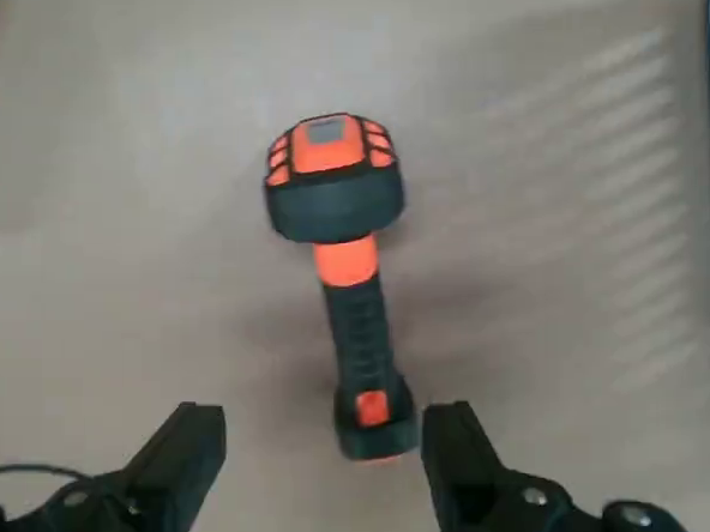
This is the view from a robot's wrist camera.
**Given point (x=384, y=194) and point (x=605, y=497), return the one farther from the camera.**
point (x=605, y=497)

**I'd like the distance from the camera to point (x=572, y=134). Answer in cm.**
29.4cm

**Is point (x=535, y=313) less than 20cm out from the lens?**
no

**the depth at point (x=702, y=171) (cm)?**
29.9cm

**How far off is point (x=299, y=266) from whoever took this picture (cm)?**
30.4cm

